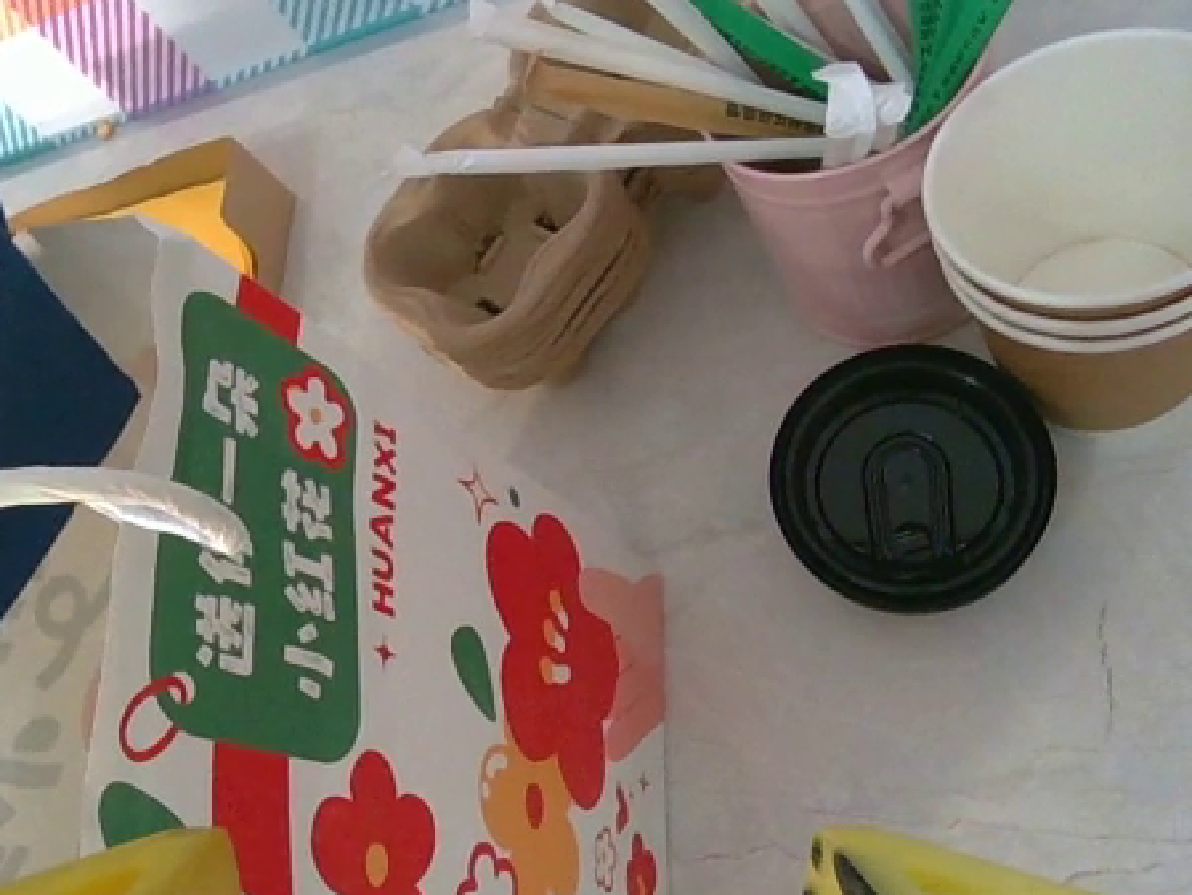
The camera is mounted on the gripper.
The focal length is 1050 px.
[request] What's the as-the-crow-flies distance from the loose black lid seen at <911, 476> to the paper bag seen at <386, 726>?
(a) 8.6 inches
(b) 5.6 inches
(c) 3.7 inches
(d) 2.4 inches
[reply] a
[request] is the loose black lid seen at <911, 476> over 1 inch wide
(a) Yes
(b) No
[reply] a
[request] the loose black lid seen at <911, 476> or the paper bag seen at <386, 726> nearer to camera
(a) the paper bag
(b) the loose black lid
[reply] a
